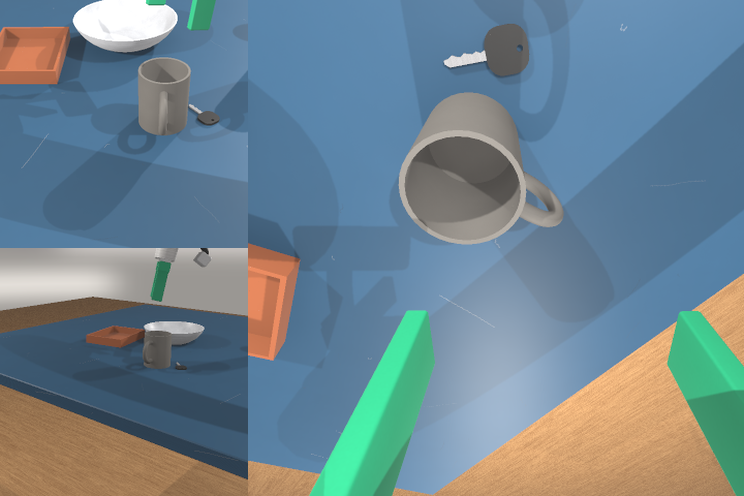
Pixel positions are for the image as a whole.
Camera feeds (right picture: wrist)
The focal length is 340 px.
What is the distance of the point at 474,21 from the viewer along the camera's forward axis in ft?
0.667

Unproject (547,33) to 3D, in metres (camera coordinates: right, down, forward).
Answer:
(0.032, -0.131, 0.206)

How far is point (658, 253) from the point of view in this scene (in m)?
0.305

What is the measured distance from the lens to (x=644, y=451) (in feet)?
6.960

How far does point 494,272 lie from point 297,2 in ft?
0.748

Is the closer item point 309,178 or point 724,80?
point 724,80

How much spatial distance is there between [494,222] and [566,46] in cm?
11.8

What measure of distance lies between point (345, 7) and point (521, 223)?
0.180 metres

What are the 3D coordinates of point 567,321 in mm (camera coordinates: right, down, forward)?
(78, 79, 360)

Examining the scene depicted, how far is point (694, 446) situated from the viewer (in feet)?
6.847

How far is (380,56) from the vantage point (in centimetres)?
21.6

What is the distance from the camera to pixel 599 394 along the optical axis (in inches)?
67.28

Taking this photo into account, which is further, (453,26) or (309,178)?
(309,178)

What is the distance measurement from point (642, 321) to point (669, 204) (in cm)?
14.6

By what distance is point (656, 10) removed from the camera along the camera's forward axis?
0.197 m

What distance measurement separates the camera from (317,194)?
0.272 metres
